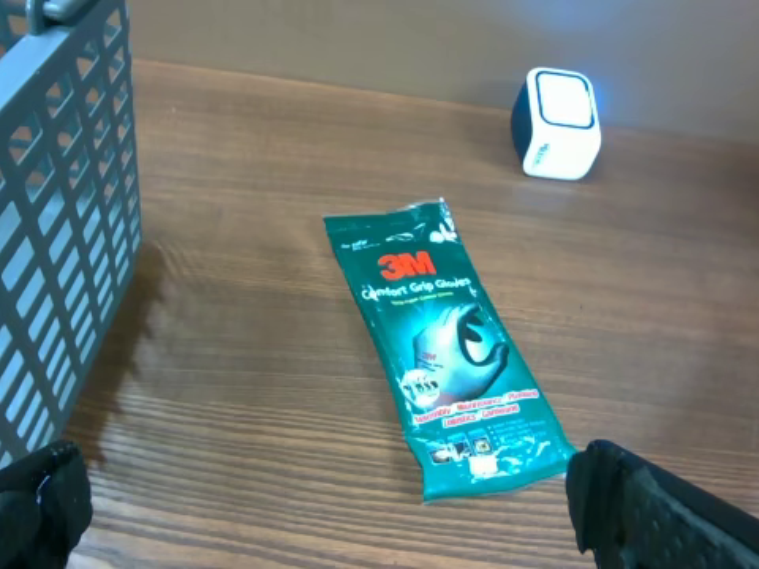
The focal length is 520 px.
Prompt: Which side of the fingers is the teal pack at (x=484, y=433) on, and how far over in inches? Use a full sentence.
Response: Lining my fingers up with the teal pack takes a sideways move of 4.4 inches right.

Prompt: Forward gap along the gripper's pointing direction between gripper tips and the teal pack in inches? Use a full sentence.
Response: For the fingertips to be even with the teal pack, the arm must advance 9.1 inches.

